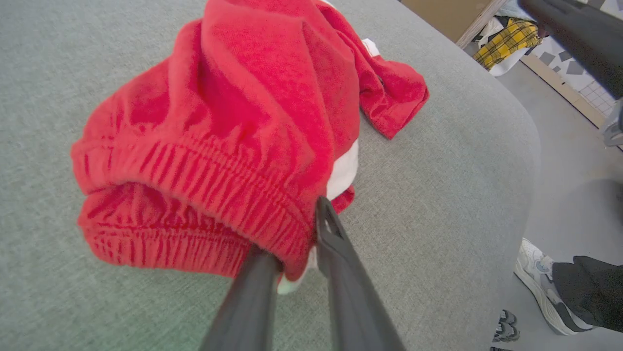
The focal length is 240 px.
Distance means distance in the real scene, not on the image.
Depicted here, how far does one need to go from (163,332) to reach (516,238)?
0.849 ft

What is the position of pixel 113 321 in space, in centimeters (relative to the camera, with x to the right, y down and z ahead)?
(-8.0, 6.1, 9.4)

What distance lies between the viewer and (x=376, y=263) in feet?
0.485

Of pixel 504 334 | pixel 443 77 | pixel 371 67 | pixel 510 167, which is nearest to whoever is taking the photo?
pixel 371 67

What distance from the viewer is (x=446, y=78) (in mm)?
305

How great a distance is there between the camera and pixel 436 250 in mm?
169

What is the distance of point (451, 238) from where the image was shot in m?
0.178

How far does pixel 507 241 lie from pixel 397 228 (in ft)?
0.354

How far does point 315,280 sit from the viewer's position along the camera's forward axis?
0.131 m

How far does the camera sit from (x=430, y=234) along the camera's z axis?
174 mm

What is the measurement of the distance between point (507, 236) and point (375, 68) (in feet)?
0.594

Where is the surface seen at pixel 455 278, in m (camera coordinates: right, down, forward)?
(0.099, 0.074, 0.163)

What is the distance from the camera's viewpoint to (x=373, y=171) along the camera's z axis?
0.604 feet

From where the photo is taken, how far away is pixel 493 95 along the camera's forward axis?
323 millimetres

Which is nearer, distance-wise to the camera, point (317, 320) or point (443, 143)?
point (317, 320)

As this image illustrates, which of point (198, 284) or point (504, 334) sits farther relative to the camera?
point (504, 334)

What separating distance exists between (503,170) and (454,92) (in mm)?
109

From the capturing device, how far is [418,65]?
29.8 centimetres

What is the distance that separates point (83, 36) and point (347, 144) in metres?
0.207

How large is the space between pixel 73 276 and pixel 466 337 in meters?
0.209

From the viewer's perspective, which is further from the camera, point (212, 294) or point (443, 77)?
point (443, 77)

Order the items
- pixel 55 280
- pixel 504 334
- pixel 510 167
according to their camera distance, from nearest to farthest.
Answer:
pixel 55 280, pixel 510 167, pixel 504 334

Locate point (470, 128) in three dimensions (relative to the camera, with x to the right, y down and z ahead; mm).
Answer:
(174, -45, 260)
